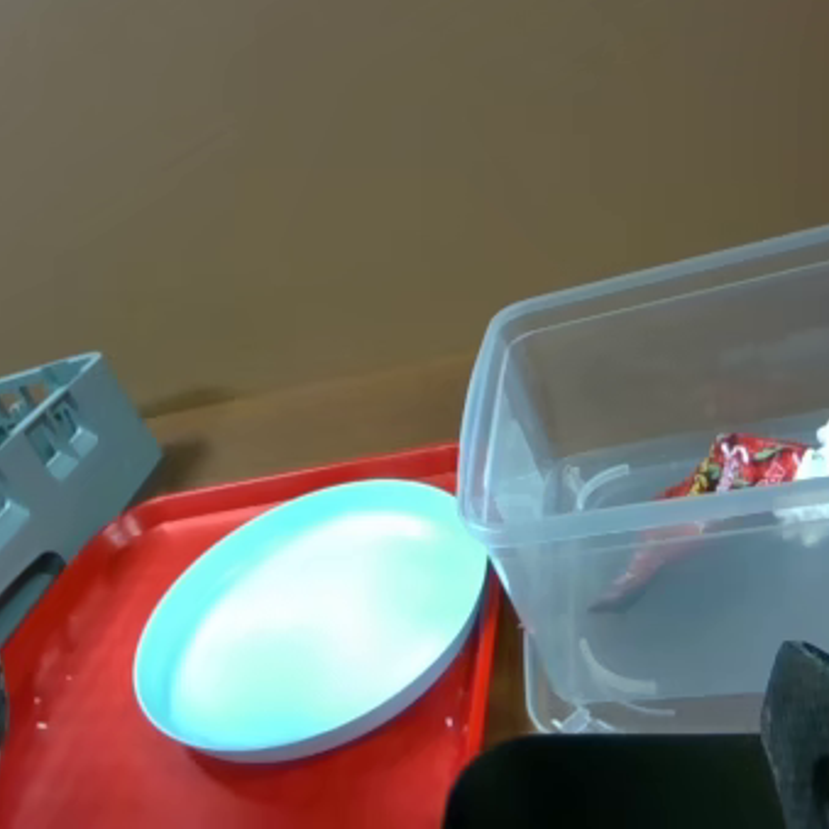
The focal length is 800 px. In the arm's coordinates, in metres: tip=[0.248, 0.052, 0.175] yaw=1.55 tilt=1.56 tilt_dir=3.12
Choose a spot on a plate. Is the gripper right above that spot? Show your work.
Plate: at (306, 629)
Spot straight below the gripper: below the picture
Error right in the picture ≈ -0.105 m
Error up in the picture ≈ 0.236 m
Picture right, in the arm's axes = (cos(yaw), sin(yaw)) = (cos(1.55), sin(1.55)) = (0.021, 1.000)
Picture up, in the arm's axes = (-sin(yaw), cos(yaw)) = (-1.000, 0.021)
Move = error right * picture right + error up * picture up = -0.105 * (0.021, 1.000) + 0.236 * (-1.000, 0.021) = (-0.238, -0.100) m
Goal = tip + move = (0.248, 0.052) + (-0.238, -0.100) = (0.010, -0.048) m
Length of the move = sqrt((-0.238)^2 + (-0.100)^2) = 0.258 m
Lined up (within 0.02 m)? 0.258 >= 0.02, so no
